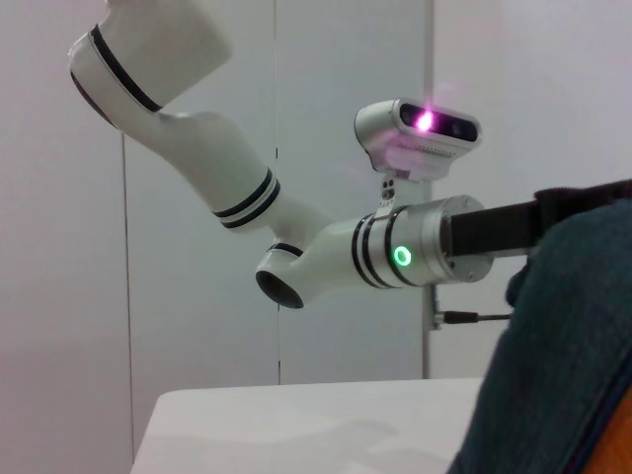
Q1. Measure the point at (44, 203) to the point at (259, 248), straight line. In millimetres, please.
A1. 430 mm

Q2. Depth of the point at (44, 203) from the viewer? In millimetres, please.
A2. 1196 mm

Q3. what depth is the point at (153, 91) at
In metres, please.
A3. 0.466 m

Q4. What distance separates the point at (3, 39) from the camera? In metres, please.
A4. 1.150 m

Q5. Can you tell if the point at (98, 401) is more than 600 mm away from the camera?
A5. Yep

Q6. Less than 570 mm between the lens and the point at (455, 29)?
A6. Nope

